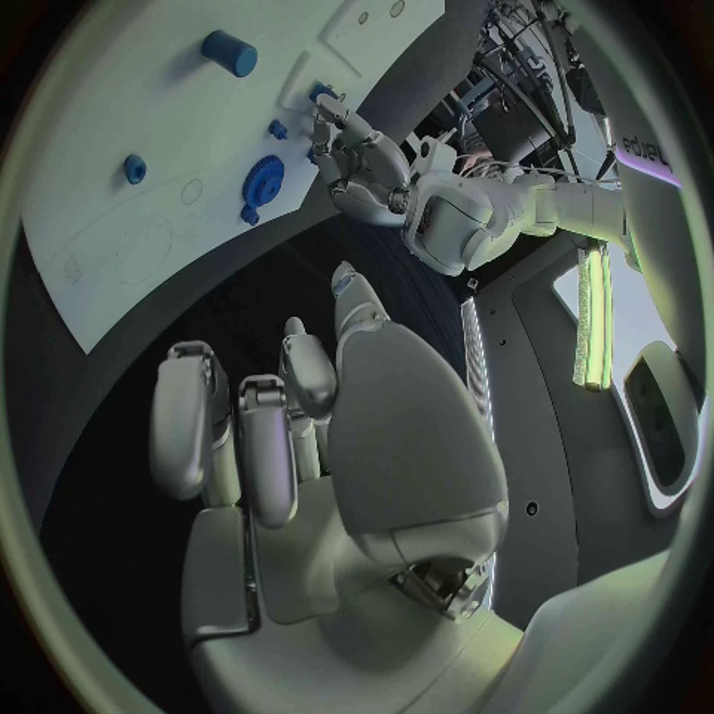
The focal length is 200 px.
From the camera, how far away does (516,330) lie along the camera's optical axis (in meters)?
1.682

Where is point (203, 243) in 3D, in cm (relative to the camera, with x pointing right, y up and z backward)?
(-18.4, 11.3, -19.4)

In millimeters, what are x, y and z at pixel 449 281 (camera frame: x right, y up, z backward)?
(1461, 886, -2675)

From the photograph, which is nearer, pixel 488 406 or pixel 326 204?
pixel 326 204

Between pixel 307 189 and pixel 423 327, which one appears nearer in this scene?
pixel 307 189

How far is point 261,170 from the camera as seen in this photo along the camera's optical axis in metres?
0.180

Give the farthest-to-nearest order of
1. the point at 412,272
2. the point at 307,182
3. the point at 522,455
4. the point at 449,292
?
the point at 449,292, the point at 412,272, the point at 522,455, the point at 307,182

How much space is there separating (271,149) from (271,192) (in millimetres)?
47

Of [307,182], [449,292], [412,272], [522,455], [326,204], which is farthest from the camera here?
[449,292]

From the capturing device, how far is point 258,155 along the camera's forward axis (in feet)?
0.551

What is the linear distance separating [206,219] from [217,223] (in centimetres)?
2.6

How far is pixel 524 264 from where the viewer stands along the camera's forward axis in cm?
208.6

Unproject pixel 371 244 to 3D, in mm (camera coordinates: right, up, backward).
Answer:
(156, 692, -1453)

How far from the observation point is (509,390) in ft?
4.697

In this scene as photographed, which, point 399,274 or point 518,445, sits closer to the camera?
point 518,445

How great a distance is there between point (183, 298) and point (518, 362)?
2.218m

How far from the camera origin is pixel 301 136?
0.198 m

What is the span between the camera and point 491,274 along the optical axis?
245.7cm

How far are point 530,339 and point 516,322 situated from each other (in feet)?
1.012

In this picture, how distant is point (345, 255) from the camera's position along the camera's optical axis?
114.1cm

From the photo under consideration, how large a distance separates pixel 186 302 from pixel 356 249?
1.168 meters

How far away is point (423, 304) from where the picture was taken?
5.848 ft

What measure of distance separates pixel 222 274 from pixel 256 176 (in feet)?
0.592
